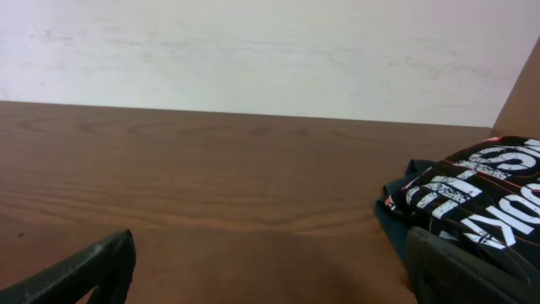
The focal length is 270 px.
[request] From this vantage point, how far off is pixel (302, 28)? [meters]
[reply] 0.539
[request] Camera-to-pixel (278, 163) range? [meters]
[reply] 0.461
[request] the depth at pixel (283, 225)? [meters]
[reply] 0.340
[request] how far away is pixel (408, 124) from the camera in this shot
[meters]
[reply] 0.631
[request] is pixel (483, 255) further away than 0.3 m from cam
Write 1 for yes and 0 for no.
[reply] 0
[request] camera to pixel (50, 246) distance pls
[meters]
[reply] 0.292
